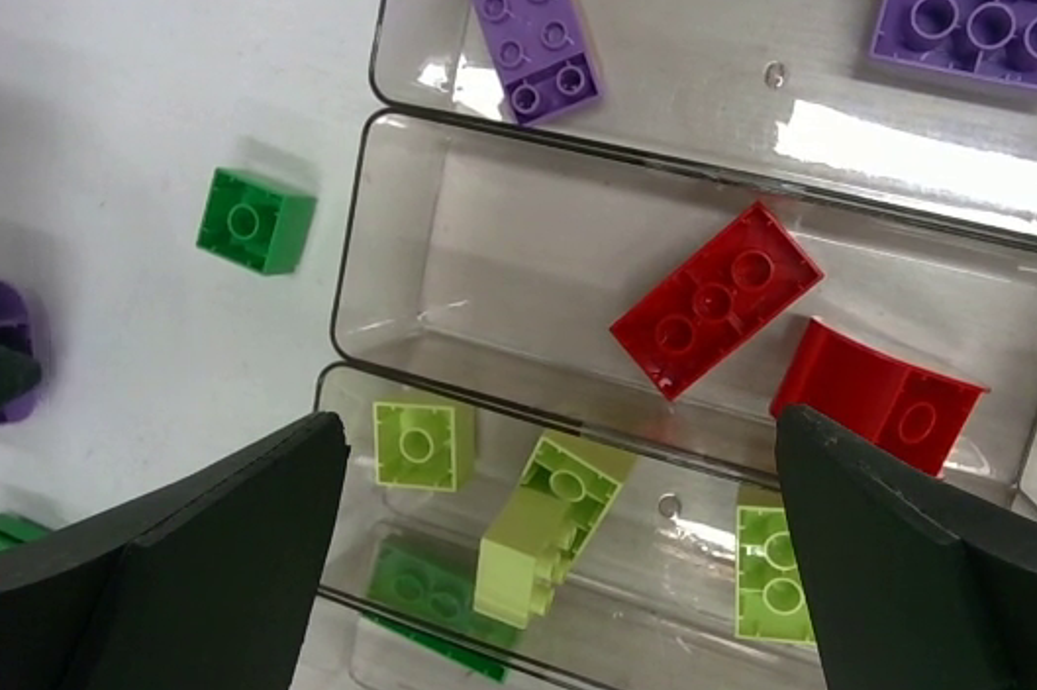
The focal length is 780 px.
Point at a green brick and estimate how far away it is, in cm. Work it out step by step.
Position in the image: (257, 220)
Opposite edges: (206, 208), (306, 237)
Apparent span = sqrt((306 - 206)^2 + (237 - 208)^2) = 104 px
Actual span ≈ 3.7 cm
Depth = focal length * actual span / apparent span = 780 * 3.7 / 104 = 27.8 cm
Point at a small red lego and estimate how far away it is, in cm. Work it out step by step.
Position in the image: (749, 271)
Opposite edges: (639, 366), (790, 238)
Apparent span = sqrt((790 - 639)^2 + (366 - 238)^2) = 198 px
Actual span ≈ 6.3 cm
Depth = focal length * actual span / apparent span = 780 * 6.3 / 198 = 24.8 cm
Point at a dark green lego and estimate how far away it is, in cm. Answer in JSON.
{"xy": [418, 583], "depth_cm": 27.1}
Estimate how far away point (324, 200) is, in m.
0.300
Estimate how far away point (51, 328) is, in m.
0.335
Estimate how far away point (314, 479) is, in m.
0.133
